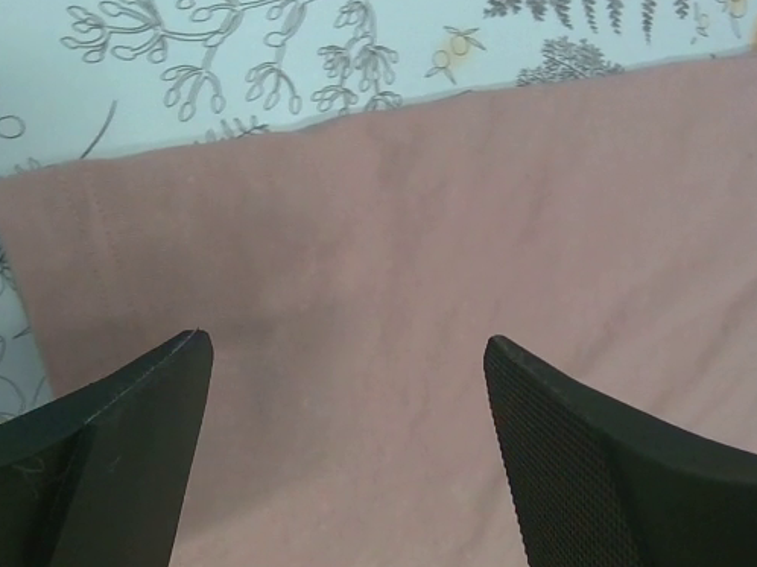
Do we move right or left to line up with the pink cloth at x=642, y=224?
Right.
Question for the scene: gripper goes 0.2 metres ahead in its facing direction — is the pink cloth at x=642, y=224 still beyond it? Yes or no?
No.
